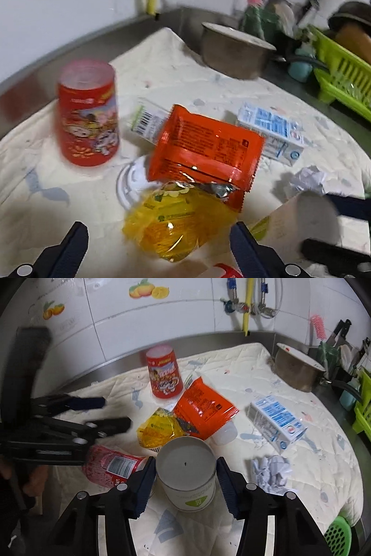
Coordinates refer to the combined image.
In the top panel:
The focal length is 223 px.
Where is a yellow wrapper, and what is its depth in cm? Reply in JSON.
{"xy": [172, 227], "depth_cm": 18.5}
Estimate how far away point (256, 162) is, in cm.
20.7
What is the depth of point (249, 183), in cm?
20.5
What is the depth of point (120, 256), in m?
0.197
